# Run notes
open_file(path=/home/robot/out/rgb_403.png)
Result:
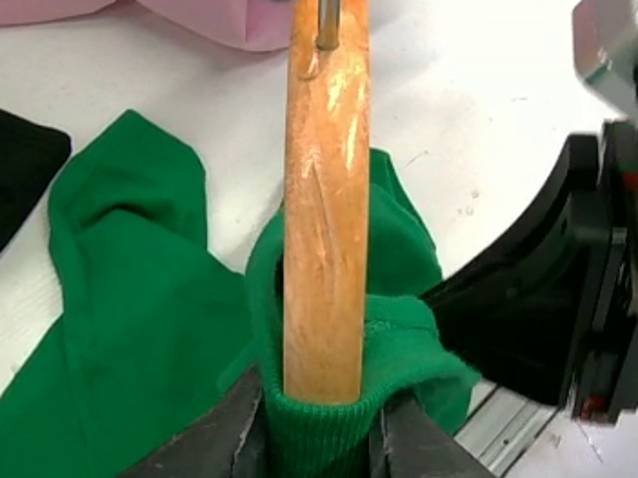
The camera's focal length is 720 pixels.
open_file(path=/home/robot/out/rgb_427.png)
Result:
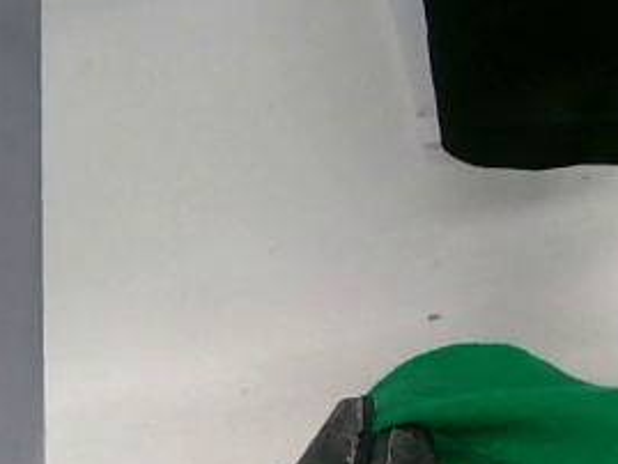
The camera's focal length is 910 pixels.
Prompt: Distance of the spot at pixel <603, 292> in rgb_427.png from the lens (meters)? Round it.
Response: 0.43 meters

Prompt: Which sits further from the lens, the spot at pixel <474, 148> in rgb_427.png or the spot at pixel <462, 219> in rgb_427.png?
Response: the spot at pixel <462, 219> in rgb_427.png

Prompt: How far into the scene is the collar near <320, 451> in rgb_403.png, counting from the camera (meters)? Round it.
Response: 0.10 meters

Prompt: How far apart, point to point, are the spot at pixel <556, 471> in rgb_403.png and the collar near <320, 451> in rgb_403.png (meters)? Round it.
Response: 0.40 meters

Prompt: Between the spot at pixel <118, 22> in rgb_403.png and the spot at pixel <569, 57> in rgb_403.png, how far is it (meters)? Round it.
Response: 0.37 meters

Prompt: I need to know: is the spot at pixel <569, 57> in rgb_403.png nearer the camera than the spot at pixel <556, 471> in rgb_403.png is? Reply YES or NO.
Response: NO

